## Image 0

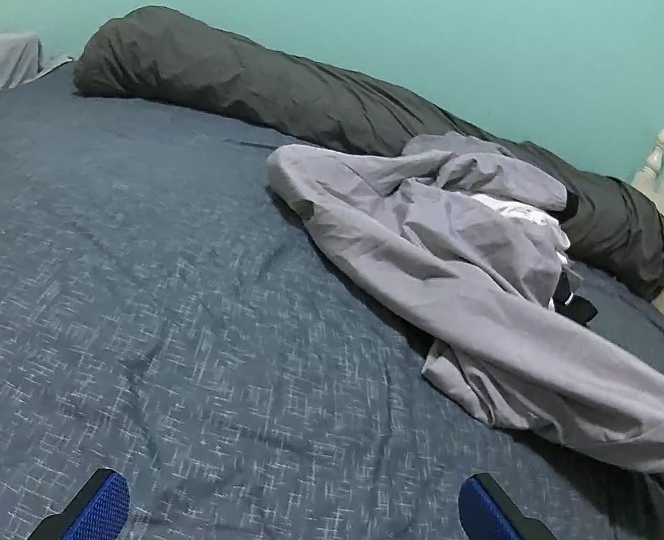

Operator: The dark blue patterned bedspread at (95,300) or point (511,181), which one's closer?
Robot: The dark blue patterned bedspread at (95,300)
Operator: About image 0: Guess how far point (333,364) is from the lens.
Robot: 323 millimeters
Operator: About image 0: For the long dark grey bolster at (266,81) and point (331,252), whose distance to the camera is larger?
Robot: The long dark grey bolster at (266,81)
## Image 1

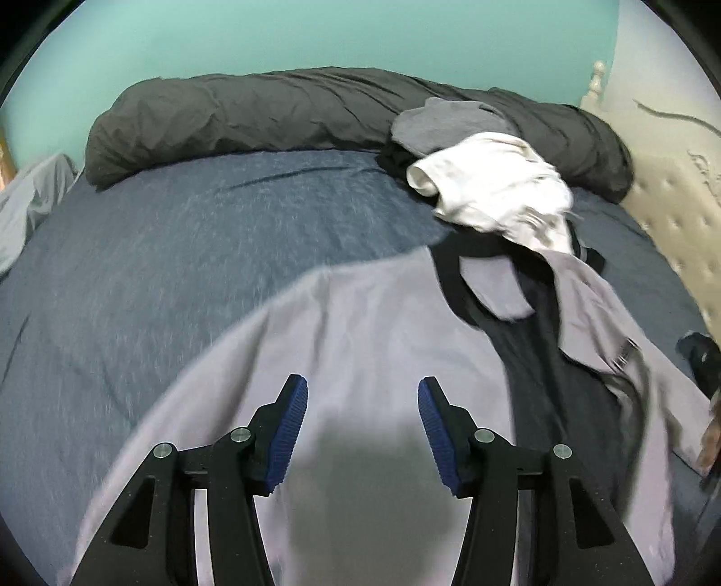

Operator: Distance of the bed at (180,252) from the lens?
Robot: 320 millimeters
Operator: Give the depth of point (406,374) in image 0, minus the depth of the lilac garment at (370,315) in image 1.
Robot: 85 millimeters
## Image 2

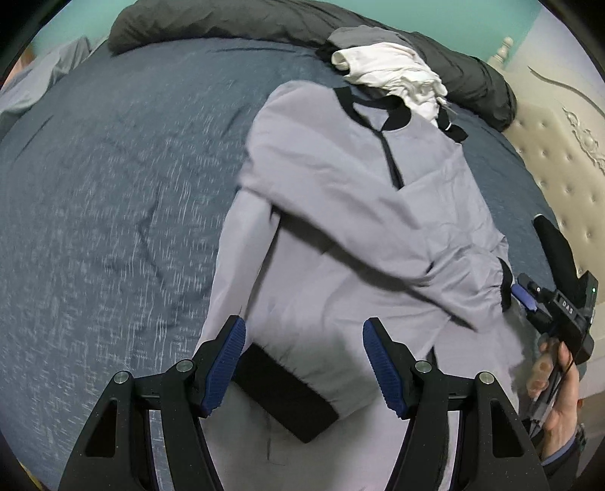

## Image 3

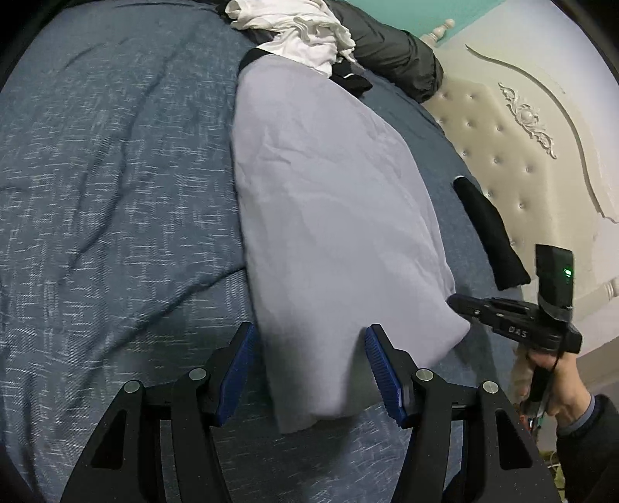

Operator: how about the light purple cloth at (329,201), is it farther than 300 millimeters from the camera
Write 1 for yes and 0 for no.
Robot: 0
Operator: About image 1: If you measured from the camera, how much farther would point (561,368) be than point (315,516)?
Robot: 102 millimeters
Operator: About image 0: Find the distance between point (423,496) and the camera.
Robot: 248 millimeters
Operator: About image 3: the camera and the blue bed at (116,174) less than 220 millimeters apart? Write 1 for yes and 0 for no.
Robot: 1
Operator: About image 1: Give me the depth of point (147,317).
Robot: 253 millimeters
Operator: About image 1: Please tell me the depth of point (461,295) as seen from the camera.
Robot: 301 millimeters
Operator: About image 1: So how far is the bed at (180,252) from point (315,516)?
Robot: 353 millimeters
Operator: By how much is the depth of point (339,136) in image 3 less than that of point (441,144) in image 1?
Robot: 215 millimeters
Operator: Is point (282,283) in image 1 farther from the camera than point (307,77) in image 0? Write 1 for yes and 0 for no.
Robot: 0
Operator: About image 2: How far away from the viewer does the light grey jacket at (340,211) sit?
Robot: 192 millimeters
